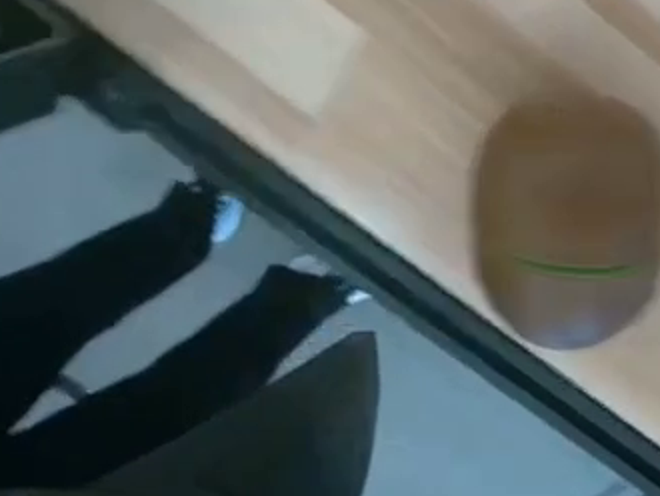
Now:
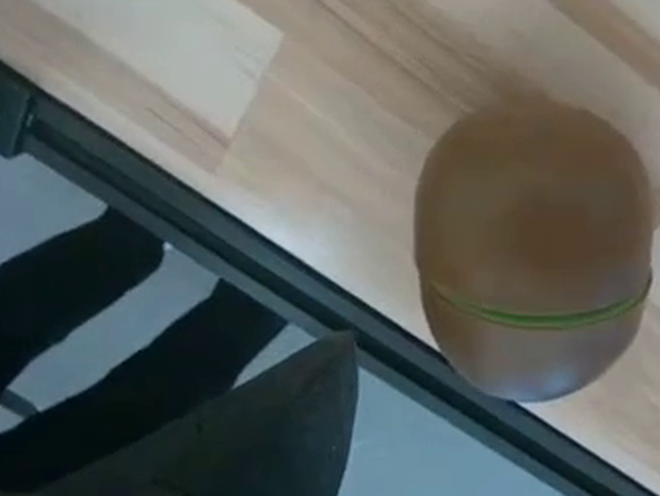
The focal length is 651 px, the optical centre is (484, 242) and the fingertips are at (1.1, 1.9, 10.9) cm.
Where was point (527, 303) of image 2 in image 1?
[561, 256]
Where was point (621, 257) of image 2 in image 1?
[642, 225]
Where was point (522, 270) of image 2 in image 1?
[559, 229]
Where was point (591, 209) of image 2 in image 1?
[620, 181]
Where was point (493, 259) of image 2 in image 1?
[535, 221]
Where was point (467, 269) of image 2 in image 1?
[513, 227]
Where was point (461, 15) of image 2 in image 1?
[515, 17]
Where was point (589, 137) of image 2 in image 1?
[622, 128]
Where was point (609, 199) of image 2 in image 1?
[635, 180]
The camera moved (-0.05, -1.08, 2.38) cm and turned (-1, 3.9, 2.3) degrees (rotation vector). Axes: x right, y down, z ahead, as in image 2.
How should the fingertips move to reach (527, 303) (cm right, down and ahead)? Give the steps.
Same point in image 1: (561, 256)
Lens distortion: small
Without the rotation = (561, 256) rotated by (1, -3.9, -2.3) degrees = (517, 242)
Parallax in y = 242 - 303 = -61 px
Pixels from centre = 242 - 242 = 0 px
Depth = (focal length * move down - pixels from centre * move ahead) / parallax = (651 * (-1.08) - 0 * 2.38) / (-61) = (-703.08 - 0) / (-61) = -703.08 / (-61) = 11.5 cm
Right of the camera = (x - centre x) * depth / focal length = (527 - 484) * 11.5 / 651 = 0.8 cm
Down from the camera = (y - centre y) * depth / focal length = (303 - 242) * 11.5 / 651 = 1.1 cm
From the fingertips = (right, down, depth) - fingertips = (0.8, 1.1, 11.5) - (1.1, 1.9, 10.9) = (-0.3, -0.8, 0.6) cm
Between the fingers? maybe
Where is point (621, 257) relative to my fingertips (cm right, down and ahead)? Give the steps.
Same point in image 1: (642, 225)
Lens distortion: small
Without the rotation = (642, 225) rotated by (1, -3.9, -2.3) degrees = (595, 209)
Parallax in y = 209 - 257 = -48 px
Pixels from centre = 209 - 242 = -33 px
Depth = (focal length * move down - pixels from centre * move ahead) / parallax = (651 * (-1.08) - (-33) * 2.38) / (-48) = (-703.08 - (-78.54)) / (-48) = -624.54 / (-48) = 13.0 cm
Right of the camera = (x - centre x) * depth / focal length = (621 - 484) * 13.0 / 651 = 2.7 cm
Down from the camera = (y - centre y) * depth / focal length = (257 - 242) * 13.0 / 651 = 0.3 cm
From the fingertips = (right, down, depth) - fingertips = (2.7, 0.3, 13.0) - (1.1, 1.9, 10.9) = (1.6, -1.6, 2.1) cm
Between the fingers? no
